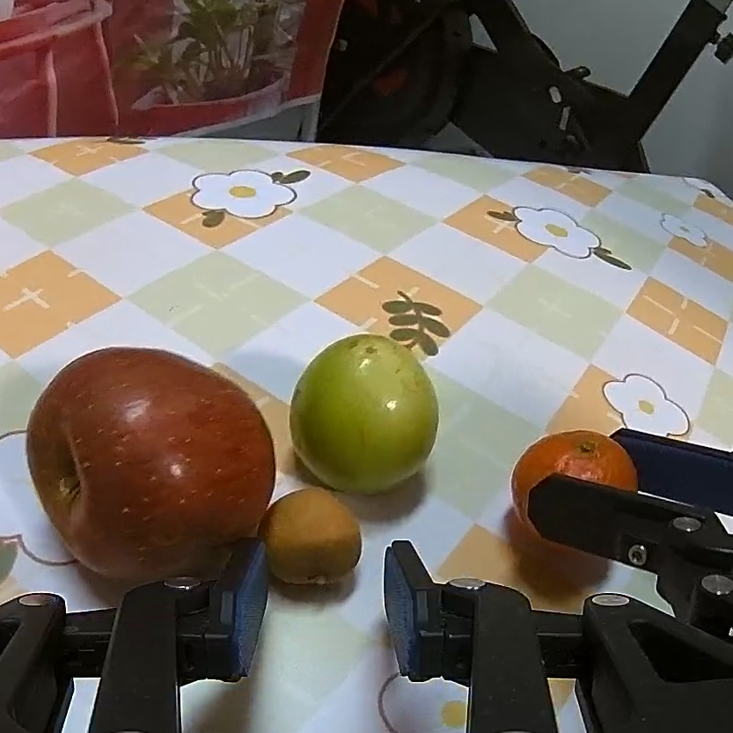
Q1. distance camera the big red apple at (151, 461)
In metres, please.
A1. 0.144 metres.

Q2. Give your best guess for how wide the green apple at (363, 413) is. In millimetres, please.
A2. 44 millimetres.

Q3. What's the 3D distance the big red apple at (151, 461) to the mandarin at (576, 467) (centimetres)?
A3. 11.5 centimetres.

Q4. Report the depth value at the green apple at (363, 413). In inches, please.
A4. 7.3 inches.

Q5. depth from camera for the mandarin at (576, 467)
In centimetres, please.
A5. 17.7 centimetres.

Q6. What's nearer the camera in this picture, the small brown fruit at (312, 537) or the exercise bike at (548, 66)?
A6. The small brown fruit.

